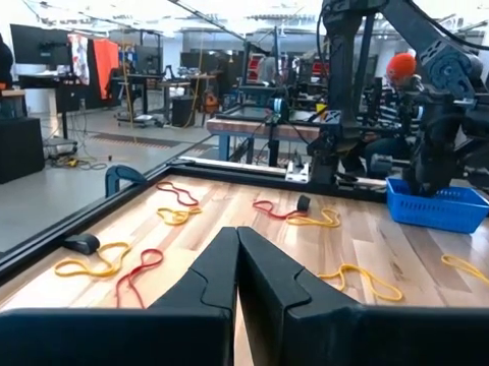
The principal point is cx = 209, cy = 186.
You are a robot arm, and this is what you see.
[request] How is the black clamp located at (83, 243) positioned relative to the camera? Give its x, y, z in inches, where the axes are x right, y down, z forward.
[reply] [-6.8, 3.1, 17.7]
